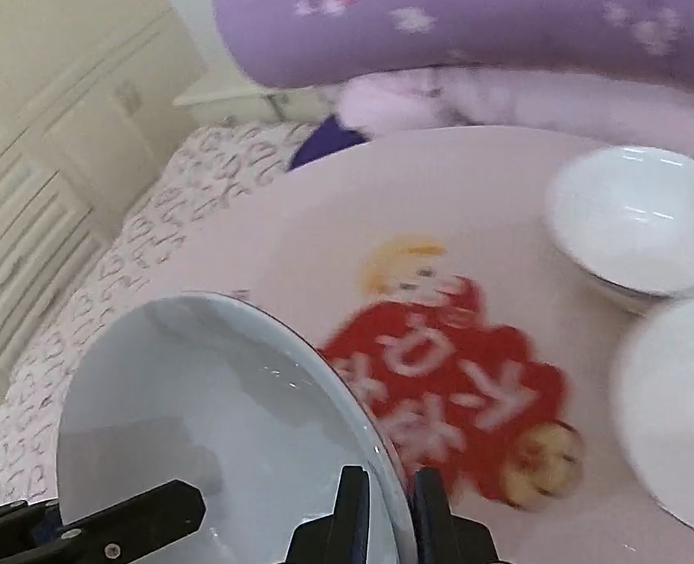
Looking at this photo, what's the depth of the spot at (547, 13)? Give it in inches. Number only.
17.0
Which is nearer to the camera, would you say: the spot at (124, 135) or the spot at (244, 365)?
spot at (244, 365)
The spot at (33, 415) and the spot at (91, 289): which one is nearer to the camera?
spot at (33, 415)
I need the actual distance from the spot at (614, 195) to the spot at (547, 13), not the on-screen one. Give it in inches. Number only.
11.7
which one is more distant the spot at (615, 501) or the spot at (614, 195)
spot at (614, 195)
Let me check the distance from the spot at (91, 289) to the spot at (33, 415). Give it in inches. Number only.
16.0
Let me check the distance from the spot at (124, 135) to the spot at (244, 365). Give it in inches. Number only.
74.2
